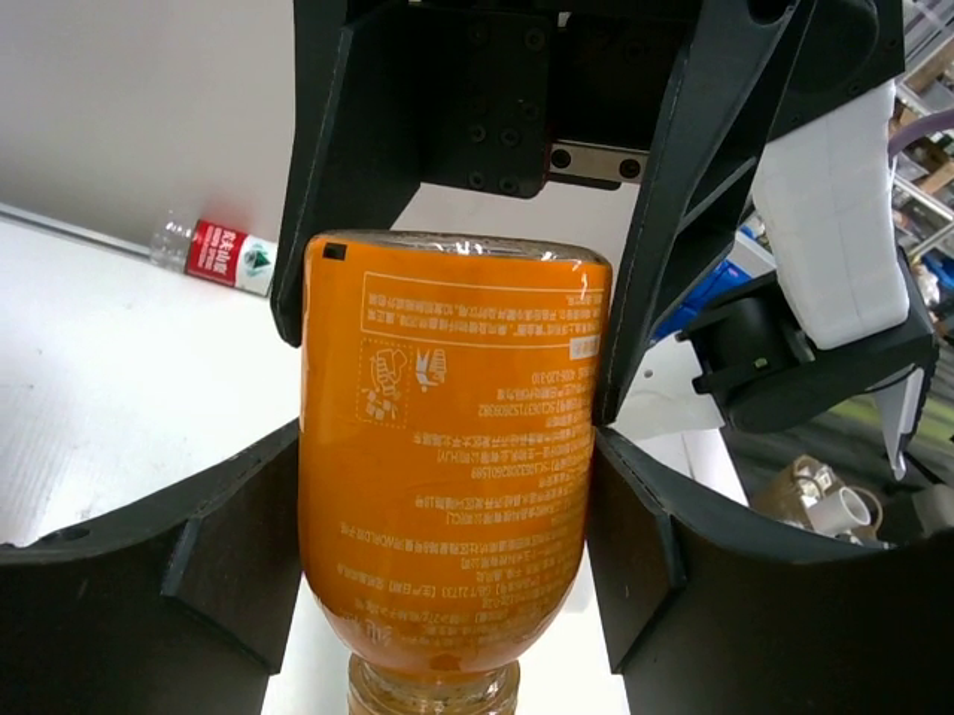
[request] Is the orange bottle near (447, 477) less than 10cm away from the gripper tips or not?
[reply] yes
